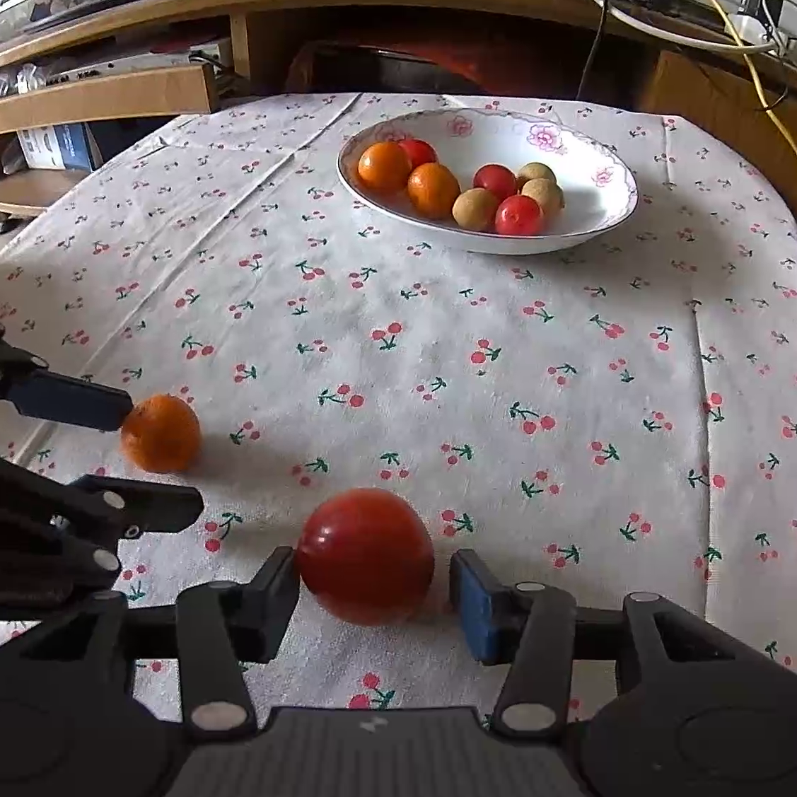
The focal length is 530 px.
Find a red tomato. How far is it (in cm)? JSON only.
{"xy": [365, 554], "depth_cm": 12.9}
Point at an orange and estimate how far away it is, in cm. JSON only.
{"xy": [160, 434], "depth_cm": 19.0}
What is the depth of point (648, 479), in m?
0.191
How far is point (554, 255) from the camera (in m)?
0.278
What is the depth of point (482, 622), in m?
0.100
